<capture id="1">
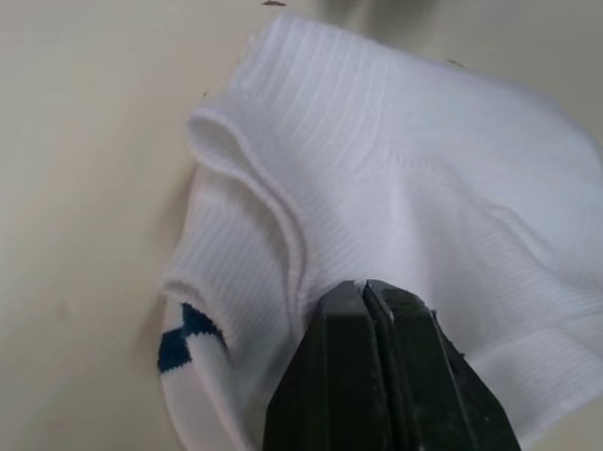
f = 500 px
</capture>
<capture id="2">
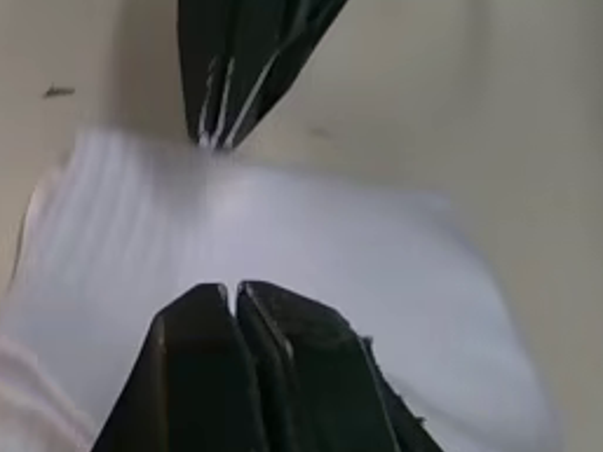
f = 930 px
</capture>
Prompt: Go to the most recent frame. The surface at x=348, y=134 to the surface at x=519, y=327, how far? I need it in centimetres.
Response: 5.6 centimetres.

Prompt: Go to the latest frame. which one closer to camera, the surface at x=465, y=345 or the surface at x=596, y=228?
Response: The surface at x=465, y=345.

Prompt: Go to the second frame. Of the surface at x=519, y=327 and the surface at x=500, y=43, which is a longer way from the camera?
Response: The surface at x=500, y=43.

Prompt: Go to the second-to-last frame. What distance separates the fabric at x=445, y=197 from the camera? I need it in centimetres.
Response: 10.9 centimetres.

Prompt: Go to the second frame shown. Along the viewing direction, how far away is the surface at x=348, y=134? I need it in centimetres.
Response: 21.7 centimetres.

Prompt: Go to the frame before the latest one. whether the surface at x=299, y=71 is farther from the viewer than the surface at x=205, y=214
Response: Yes.

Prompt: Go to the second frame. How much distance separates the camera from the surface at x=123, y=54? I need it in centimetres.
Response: 21.7 centimetres.

